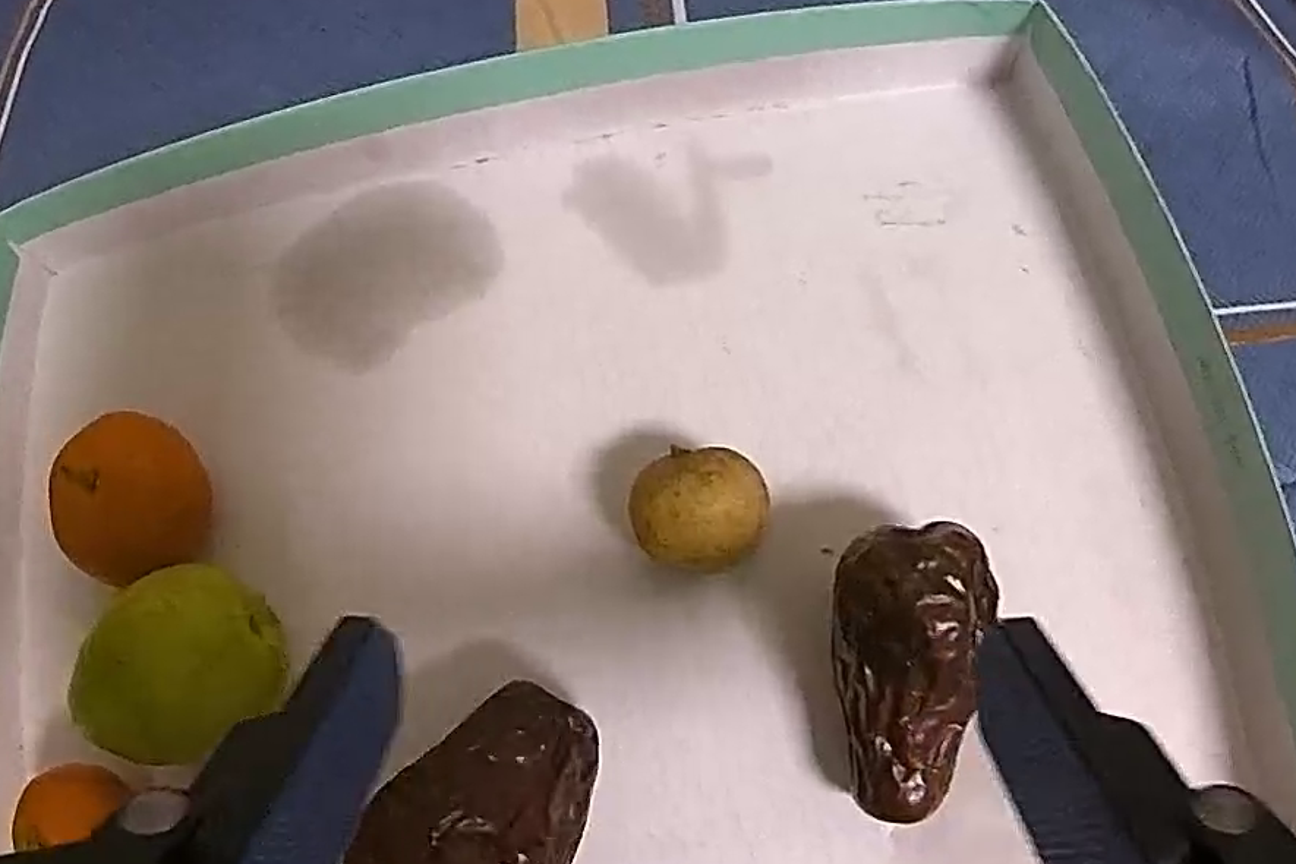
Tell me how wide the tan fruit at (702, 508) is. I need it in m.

0.026

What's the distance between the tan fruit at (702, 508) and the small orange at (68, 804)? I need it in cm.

14.2

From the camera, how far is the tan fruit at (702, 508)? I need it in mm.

160

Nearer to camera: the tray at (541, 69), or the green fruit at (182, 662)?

green fruit

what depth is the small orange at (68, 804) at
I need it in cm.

13.4

